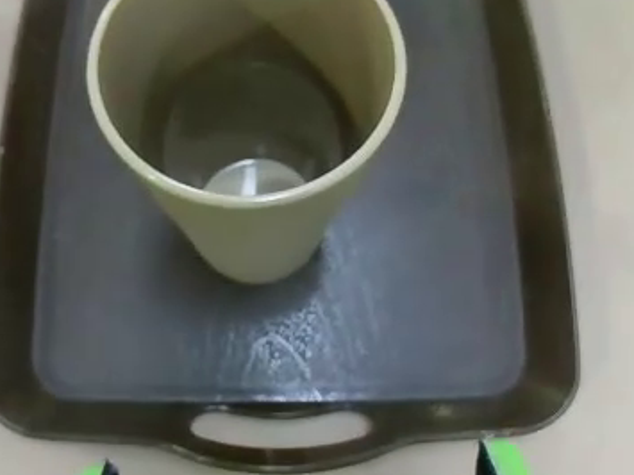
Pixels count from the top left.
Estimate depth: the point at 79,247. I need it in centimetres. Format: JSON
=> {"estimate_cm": 31.6}
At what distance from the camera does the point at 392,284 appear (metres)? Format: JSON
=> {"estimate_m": 0.323}
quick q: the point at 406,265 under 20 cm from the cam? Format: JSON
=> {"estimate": false}
